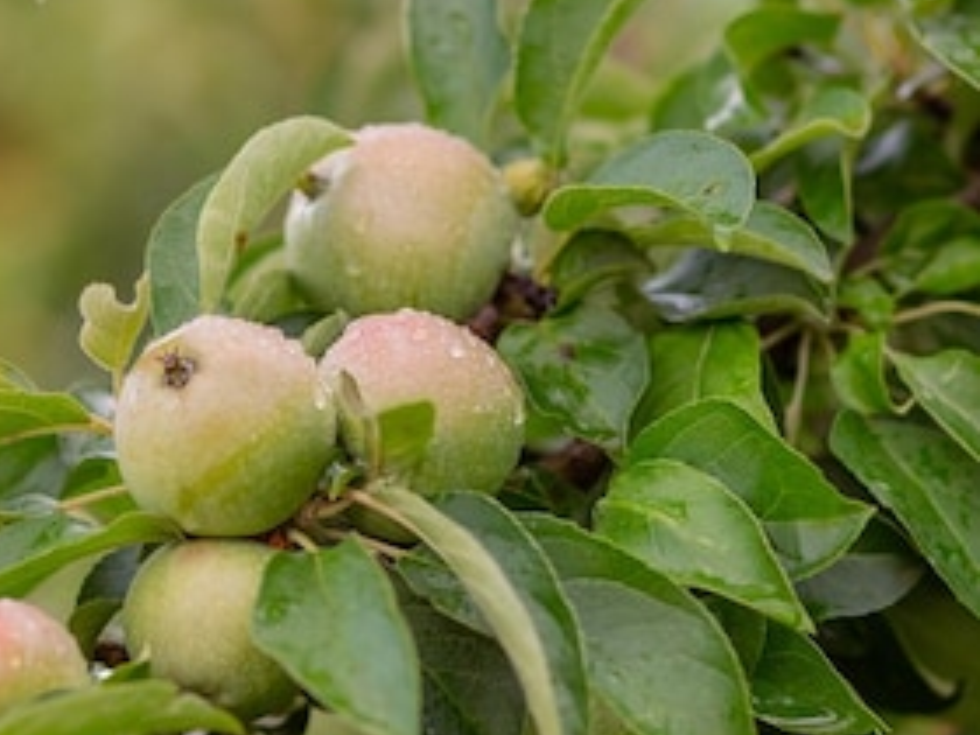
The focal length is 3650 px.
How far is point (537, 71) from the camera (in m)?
0.85
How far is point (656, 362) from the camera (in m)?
0.82
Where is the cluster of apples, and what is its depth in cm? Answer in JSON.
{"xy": [313, 411], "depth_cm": 72.7}
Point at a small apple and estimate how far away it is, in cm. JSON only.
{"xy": [400, 222], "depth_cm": 80.3}
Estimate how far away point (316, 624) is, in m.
0.68
